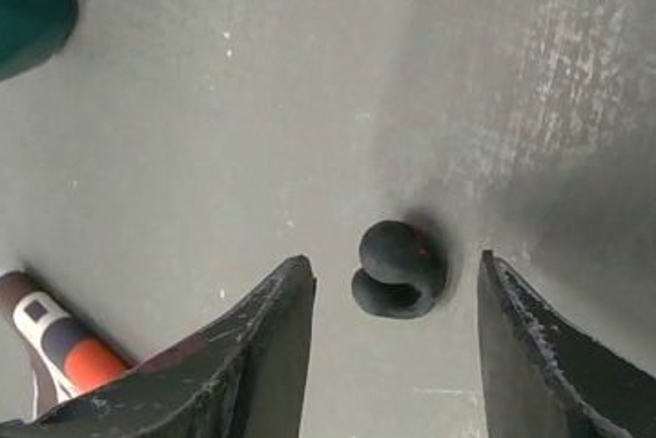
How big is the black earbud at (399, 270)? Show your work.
True size ≈ 2.0 cm
Edge pixels: (361, 263), (445, 280)
Apparent size = √((445 − 361)² + (280 − 263)²) = 86 px
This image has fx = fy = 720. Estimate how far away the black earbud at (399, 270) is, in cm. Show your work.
Depth = focal length × true size / apparent size = 720 × 2.0 / 86 = 16.7 cm
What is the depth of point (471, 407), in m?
0.18
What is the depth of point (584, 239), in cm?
14.5
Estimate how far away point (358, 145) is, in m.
0.18
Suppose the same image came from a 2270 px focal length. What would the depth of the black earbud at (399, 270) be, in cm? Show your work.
Depth = focal length × true size / apparent size = 2270 × 2.0 / 86 = 52.8 cm
